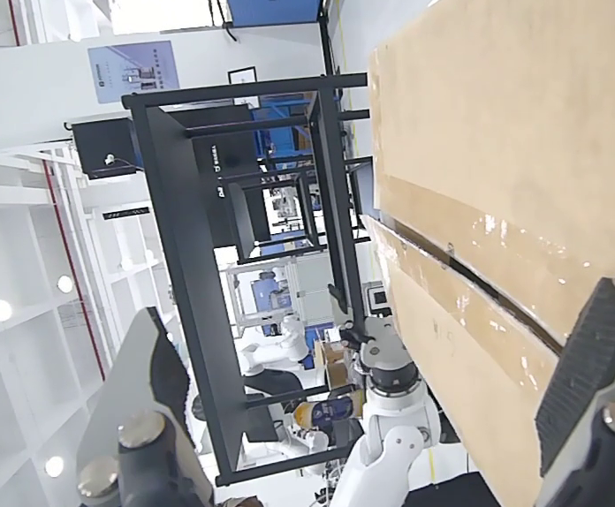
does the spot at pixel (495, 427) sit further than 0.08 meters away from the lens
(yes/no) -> Yes
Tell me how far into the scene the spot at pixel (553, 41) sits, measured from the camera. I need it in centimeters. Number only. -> 10.2
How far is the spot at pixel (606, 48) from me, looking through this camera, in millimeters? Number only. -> 83
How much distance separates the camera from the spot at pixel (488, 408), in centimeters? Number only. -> 19.3
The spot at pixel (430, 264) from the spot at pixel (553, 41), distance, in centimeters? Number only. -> 15.5
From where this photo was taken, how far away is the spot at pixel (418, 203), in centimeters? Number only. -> 24.5
